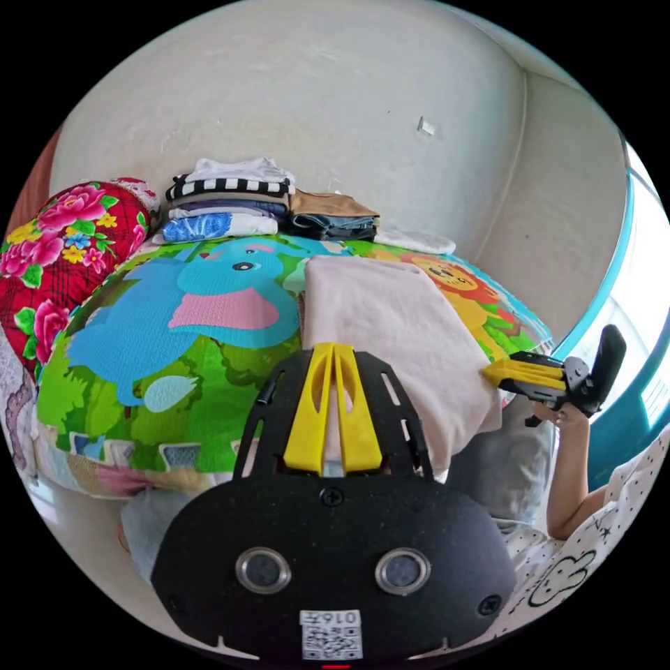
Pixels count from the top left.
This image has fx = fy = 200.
how about the cartoon animal mat @ (x=174, y=335), is it farther than 46 cm from the camera
Yes or no?

No.

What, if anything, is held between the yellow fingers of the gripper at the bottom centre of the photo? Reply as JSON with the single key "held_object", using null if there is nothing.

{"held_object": null}

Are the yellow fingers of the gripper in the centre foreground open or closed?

The gripper is closed, with the tips of its yellow fingers together.

How far back from the lens is the spot at (x=498, y=445)? (in centimetres) A rough figure will do.

33 cm.

Quick one: the spot at (x=310, y=363) nearer the lens than the spot at (x=483, y=250)? Yes or no?

Yes.

Work out how far the spot at (x=500, y=289) is from the camera's viewpoint. (in centimetres) A rough figure will do.

68 cm.

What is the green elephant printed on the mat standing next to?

The elephant printed on the mat is blue with pink ears, not green.

